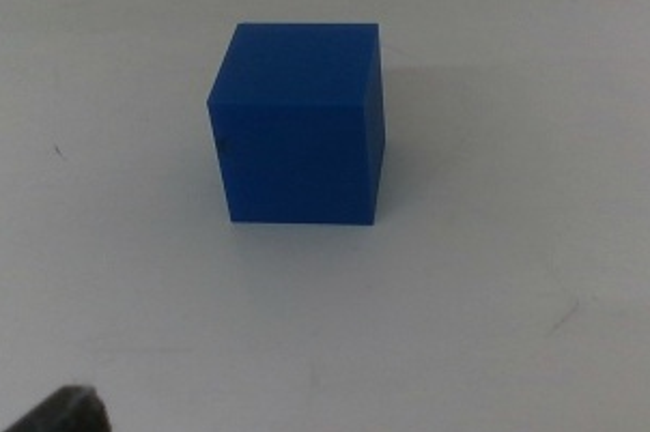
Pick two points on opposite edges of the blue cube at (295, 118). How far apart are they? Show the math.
Actual size ≈ 6.9 cm
Edges: (295, 24), (295, 222)
Apparent size = 222 − 24 = 198 px
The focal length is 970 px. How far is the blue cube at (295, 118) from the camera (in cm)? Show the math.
Depth = focal length × actual size / apparent size = 970 × 6.9 / 198 = 33.8 cm
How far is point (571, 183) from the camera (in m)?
0.343
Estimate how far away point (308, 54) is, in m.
0.327
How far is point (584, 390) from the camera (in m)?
0.272
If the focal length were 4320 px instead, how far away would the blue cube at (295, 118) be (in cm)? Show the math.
Depth = focal length × actual size / apparent size = 4320 × 6.9 / 198 = 150.5 cm
